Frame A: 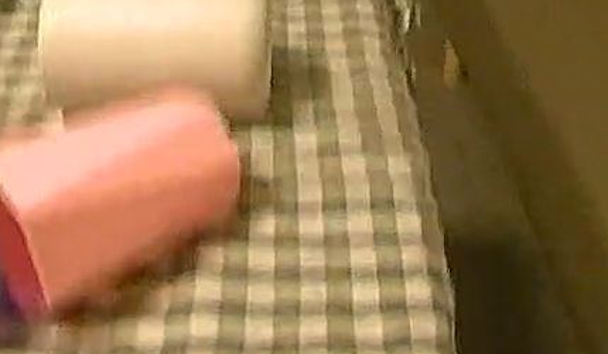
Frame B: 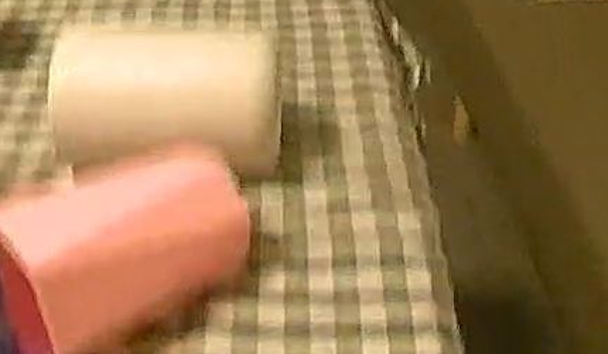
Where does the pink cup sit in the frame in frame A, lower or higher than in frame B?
Higher

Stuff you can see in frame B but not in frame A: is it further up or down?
Up

